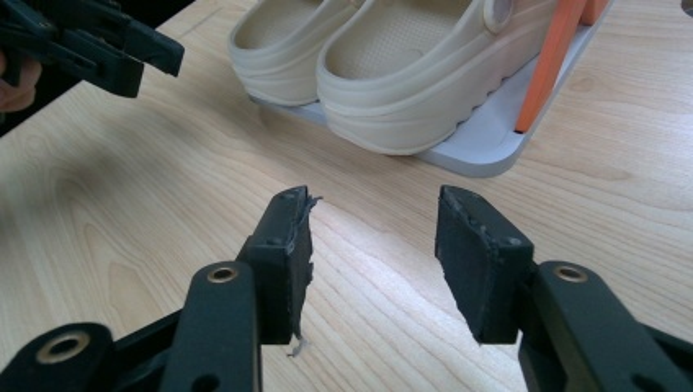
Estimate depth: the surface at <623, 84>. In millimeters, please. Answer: 216 mm
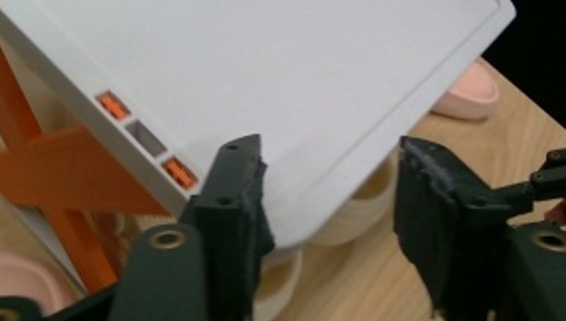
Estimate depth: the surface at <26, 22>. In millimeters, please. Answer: 122 mm
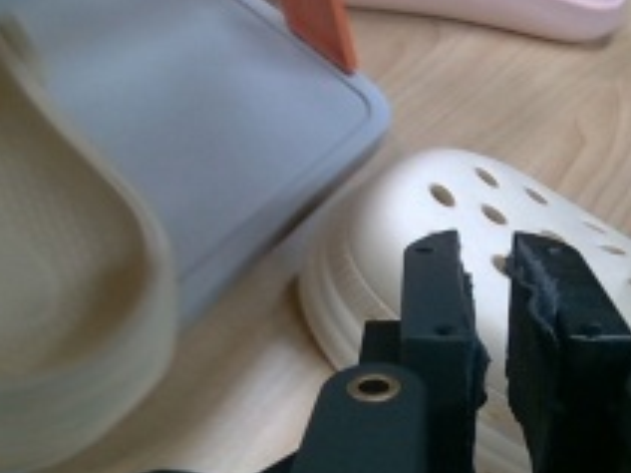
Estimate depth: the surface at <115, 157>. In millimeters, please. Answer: 260 mm
